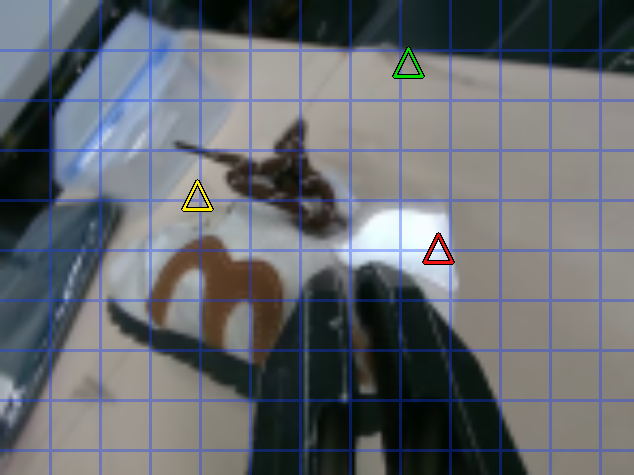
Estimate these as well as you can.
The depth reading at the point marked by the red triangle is 11.0 cm.
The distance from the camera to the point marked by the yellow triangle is 28.0 cm.
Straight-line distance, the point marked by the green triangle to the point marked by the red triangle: 15.1 cm.
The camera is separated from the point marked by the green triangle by 21.7 cm.
